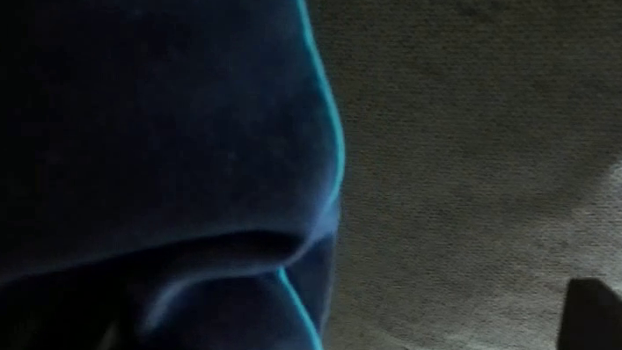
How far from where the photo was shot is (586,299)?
6.00 inches

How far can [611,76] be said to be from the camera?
32.2 centimetres

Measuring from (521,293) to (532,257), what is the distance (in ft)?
0.106

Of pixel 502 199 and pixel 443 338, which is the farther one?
pixel 443 338

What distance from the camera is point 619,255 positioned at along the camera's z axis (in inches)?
14.87

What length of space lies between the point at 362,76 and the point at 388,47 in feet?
0.069

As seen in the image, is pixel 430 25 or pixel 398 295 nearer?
pixel 430 25

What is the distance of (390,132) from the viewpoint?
1.206 ft

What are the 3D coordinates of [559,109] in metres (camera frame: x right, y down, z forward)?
(0.123, -0.032, 0.335)

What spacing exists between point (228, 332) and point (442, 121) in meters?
0.238

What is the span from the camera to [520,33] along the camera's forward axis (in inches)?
12.80

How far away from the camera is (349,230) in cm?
41.5

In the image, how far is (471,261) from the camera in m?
0.399

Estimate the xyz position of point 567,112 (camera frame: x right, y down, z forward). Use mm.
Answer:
(127, -31, 335)

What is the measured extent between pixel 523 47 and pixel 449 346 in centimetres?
22.1

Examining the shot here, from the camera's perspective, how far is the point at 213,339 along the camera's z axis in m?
0.142

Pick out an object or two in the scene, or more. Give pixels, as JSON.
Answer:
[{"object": "pillow", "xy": [190, 113]}]

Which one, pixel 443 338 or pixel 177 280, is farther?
pixel 443 338
